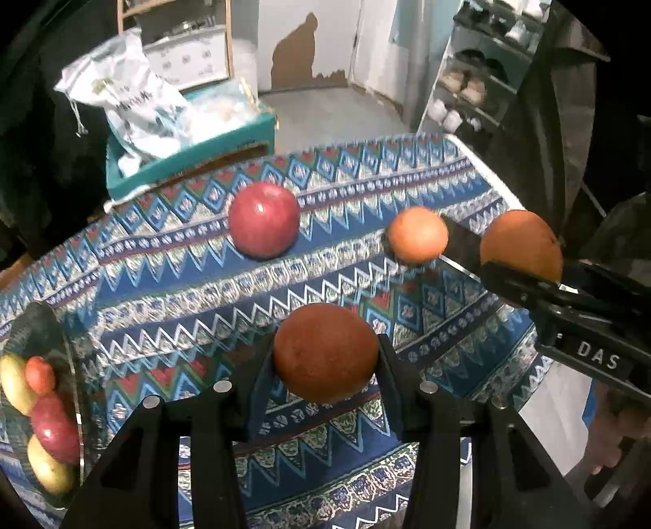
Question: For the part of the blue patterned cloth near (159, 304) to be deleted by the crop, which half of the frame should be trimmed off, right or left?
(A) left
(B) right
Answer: A

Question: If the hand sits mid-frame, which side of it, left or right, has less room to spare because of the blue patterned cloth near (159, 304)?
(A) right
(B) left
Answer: B

